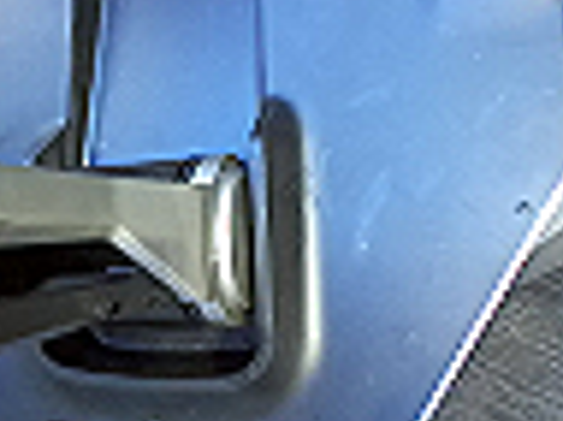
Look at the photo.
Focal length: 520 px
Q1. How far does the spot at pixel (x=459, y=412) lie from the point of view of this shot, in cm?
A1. Estimated at 67.0 cm.

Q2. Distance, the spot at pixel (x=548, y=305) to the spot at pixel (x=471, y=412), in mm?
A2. Best guess: 162 mm.

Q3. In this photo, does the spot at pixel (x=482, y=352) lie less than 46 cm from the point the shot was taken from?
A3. no

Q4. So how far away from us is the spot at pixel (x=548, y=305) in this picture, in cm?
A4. About 64.8 cm.

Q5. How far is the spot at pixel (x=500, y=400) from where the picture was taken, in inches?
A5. Somewhere near 25.9 in.

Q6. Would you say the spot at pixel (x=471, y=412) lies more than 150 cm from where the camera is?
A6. no

